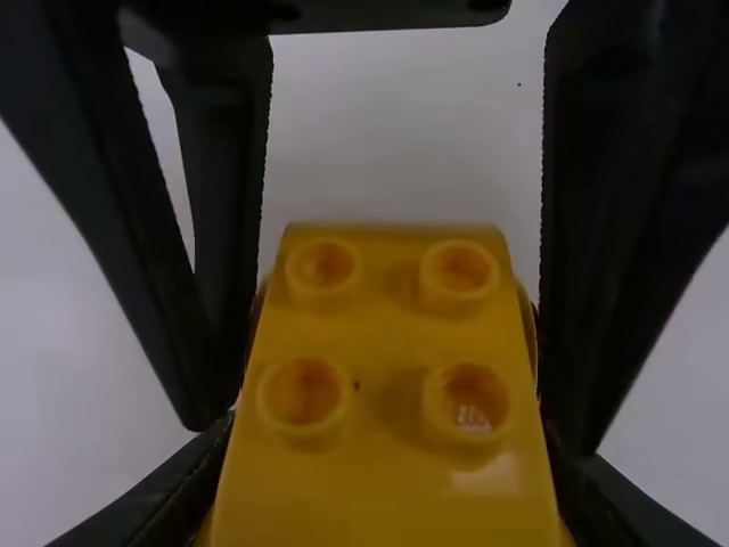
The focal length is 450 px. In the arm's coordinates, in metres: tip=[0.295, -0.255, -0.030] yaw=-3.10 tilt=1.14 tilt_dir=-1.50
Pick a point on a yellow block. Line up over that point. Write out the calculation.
Yellow block: at (382, 331)
Where the gripper would land: (376, 439)
Error right in the image ≈ 0.004 m
Error up in the image ≈ -0.002 m
Image right, in the arm's axes = (cos(yaw), sin(yaw)) = (cos(-3.10), sin(-3.10)) = (-0.999, -0.042)
Image up, in the arm's axes = (-sin(yaw), cos(yaw)) = (0.042, -0.999)
Move = error right · image right + error up · image up = 0.004 · (-0.999, -0.042) + (-0.002) · (0.042, -0.999) = (-0.004, 0.002) m
New position = tip + move = (0.295, -0.255) + (-0.004, 0.002) = (0.291, -0.253) m
Distance to move = √((-0.004)² + 0.002²) = 0.004 m
Already lined up (within 0.02 m)? 0.004 < 0.02, so yes
